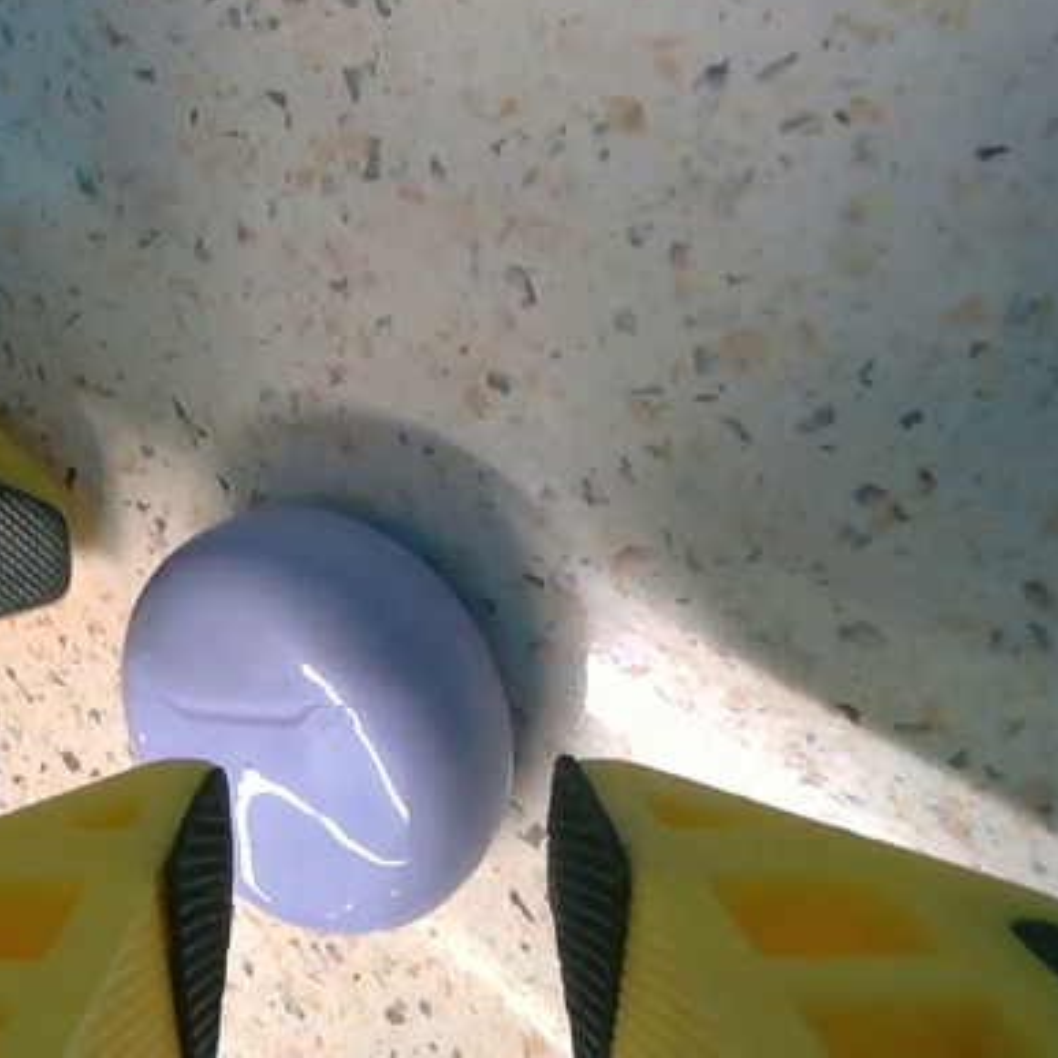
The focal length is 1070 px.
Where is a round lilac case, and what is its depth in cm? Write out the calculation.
Position in the image: (304, 660)
Edges: (196, 539), (453, 890)
Size in the image = sqrt((453 - 196)^2 + (890 - 539)^2) = 435 px
Physical size ≈ 4.6 cm
Depth = focal length * physical size / size in the image = 1070 * 4.6 / 435 = 11.3 cm
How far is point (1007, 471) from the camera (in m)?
0.089
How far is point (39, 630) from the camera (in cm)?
16.6
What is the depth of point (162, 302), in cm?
13.8
